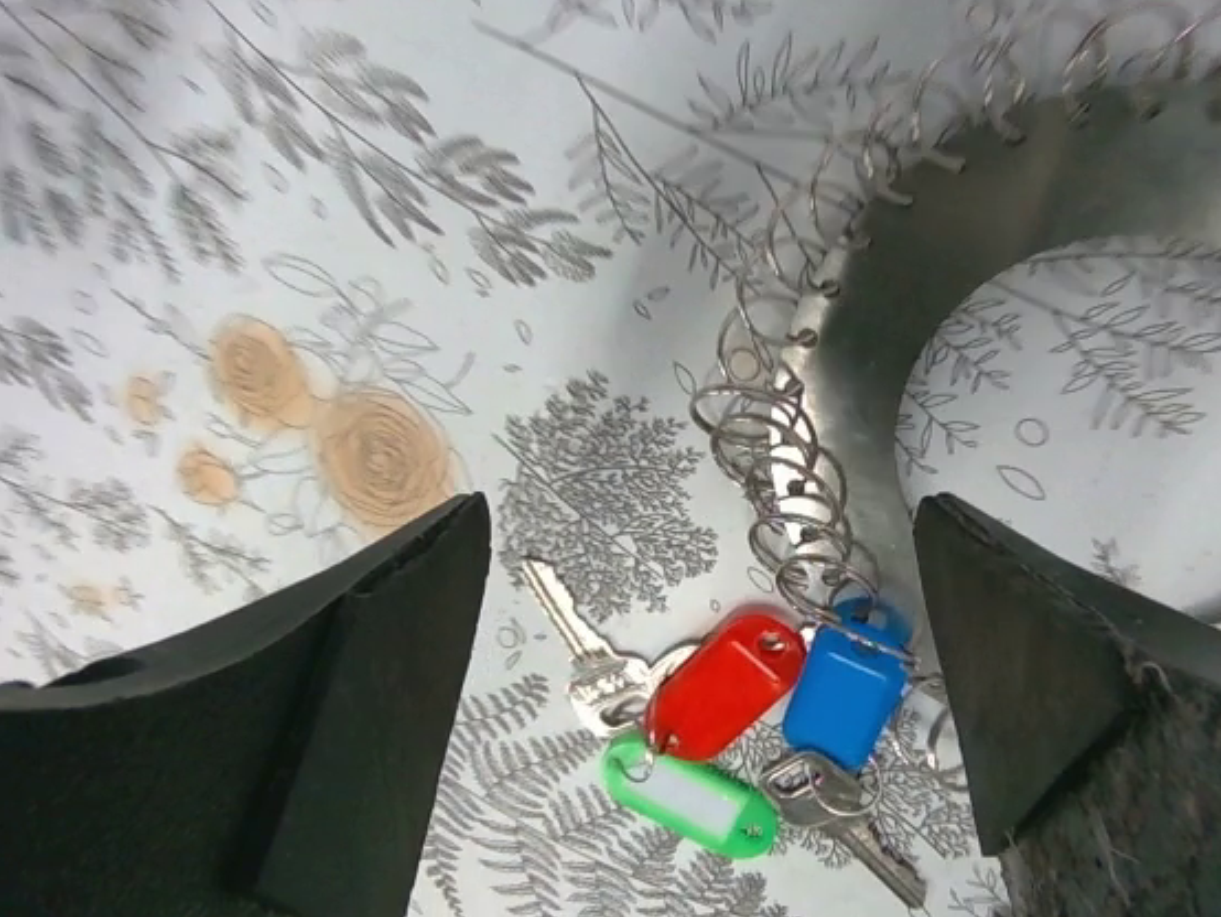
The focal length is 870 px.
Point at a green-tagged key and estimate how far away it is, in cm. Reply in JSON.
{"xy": [693, 801], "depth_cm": 22.4}
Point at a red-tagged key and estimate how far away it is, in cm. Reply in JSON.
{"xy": [748, 664], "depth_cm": 20.6}
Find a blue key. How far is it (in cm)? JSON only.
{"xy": [849, 686], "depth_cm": 19.8}
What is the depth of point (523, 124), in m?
0.19
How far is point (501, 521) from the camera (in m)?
0.22
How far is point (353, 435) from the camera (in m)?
0.22
